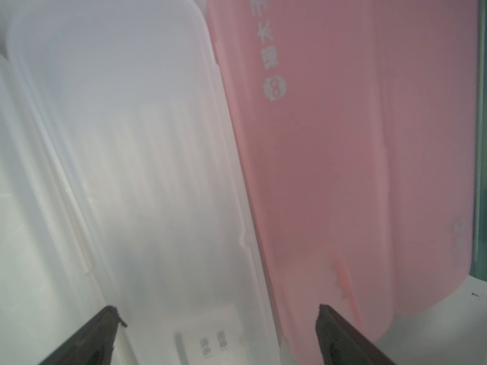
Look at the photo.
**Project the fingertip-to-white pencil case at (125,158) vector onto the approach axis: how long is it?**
3.0 cm

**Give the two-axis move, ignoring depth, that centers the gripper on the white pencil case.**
left by 4.5 cm; up by 5.8 cm

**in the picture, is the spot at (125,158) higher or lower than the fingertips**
higher

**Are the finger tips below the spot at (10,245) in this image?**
yes

